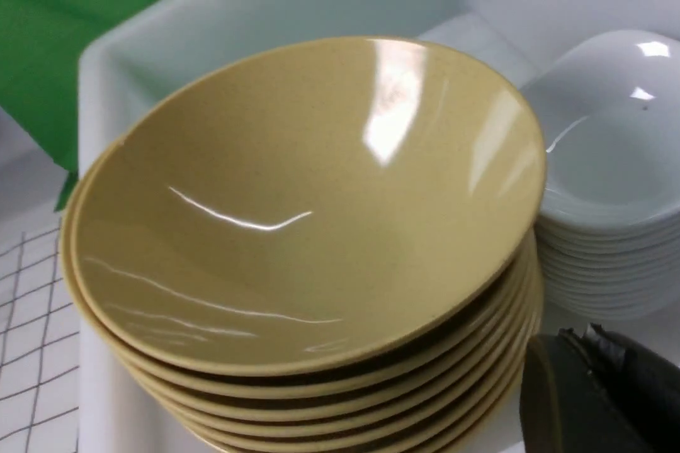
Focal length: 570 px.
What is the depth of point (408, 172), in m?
0.324
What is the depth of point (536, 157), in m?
0.231
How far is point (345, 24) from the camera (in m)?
0.577
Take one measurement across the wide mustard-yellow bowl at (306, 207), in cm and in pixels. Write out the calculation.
Actual size ≈ 20.3 cm
Opposite edges: (74, 271), (542, 143)
Size in the image = √((542 - 74)² + (271 - 143)²) = 485 px
